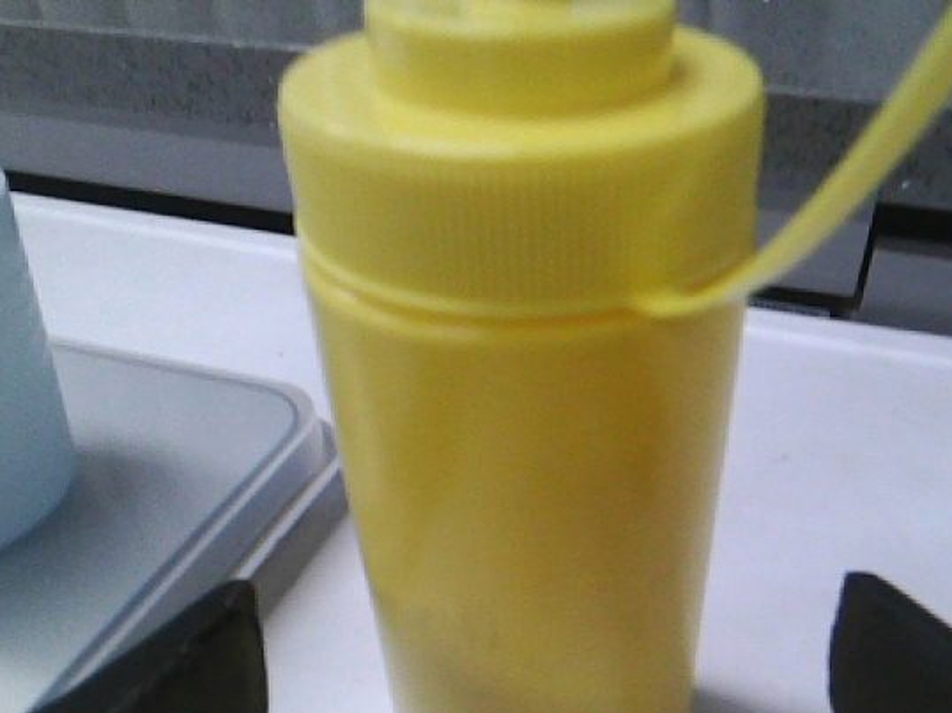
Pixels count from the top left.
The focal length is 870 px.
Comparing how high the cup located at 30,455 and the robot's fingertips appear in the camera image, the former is higher.
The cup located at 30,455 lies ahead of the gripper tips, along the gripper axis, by 94 millimetres.
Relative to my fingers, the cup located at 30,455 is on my left.
